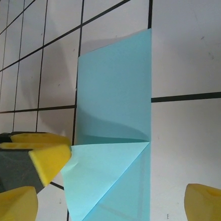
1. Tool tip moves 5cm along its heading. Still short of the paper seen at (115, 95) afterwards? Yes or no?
Yes.
